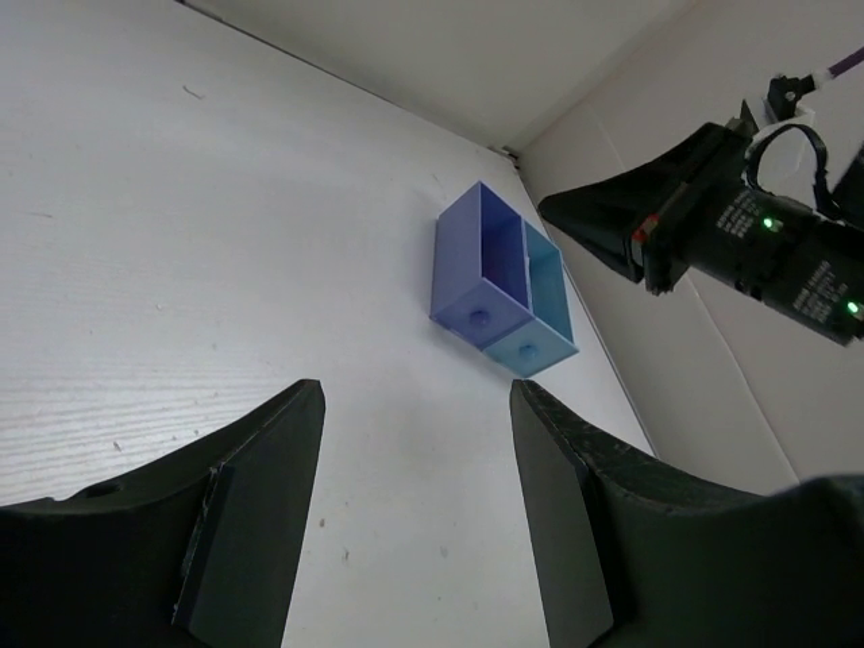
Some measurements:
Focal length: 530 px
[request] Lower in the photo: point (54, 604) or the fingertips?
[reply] Point (54, 604).
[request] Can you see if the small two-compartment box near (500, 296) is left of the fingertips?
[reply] Nope.
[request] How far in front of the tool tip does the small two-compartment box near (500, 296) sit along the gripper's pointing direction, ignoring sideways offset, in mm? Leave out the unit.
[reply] 261
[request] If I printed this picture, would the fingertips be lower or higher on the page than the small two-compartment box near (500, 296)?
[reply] Lower.
